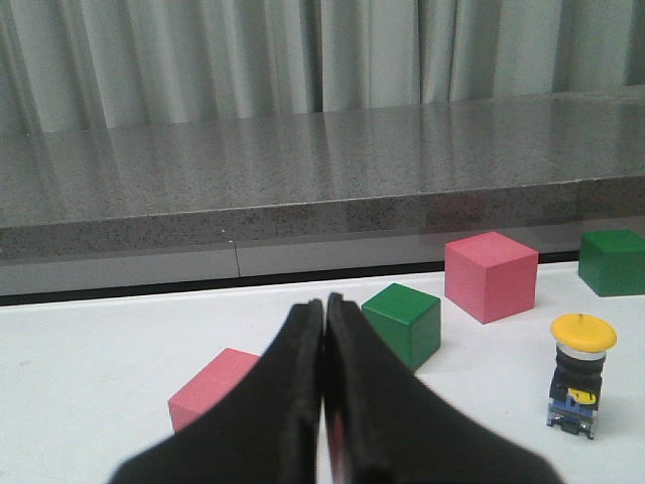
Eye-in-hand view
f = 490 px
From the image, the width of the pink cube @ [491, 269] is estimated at 3.2 inches.
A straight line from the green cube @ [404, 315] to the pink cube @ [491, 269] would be 4.0 inches long.
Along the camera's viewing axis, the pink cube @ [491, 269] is 17.5 inches out.
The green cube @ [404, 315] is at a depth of 15.6 inches.
